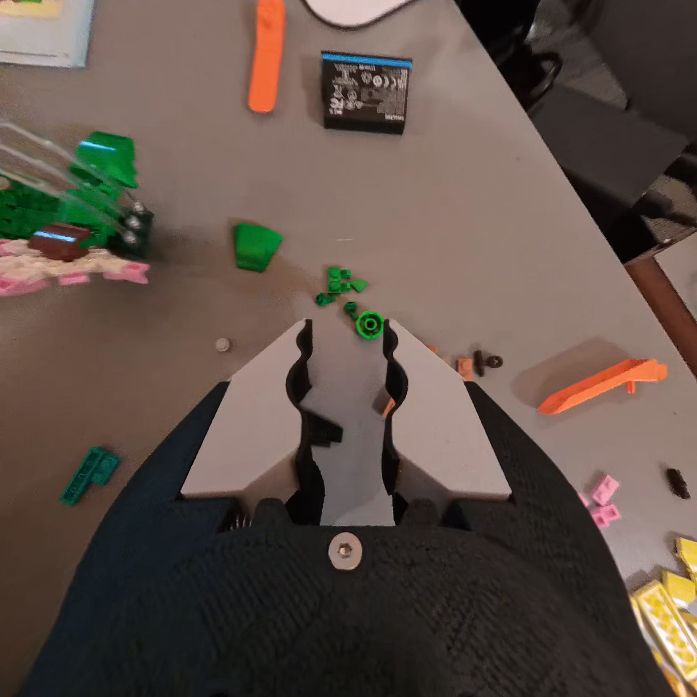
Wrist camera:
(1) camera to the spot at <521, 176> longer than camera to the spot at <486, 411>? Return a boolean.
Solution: true
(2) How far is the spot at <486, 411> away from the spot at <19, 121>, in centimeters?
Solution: 31.0
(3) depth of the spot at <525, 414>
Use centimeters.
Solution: 17.5
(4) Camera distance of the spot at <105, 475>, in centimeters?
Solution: 16.3
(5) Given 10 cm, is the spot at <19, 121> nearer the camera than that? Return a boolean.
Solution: false
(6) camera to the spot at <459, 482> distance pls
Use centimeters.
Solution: 6.5
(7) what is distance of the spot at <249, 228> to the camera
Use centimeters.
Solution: 17.1
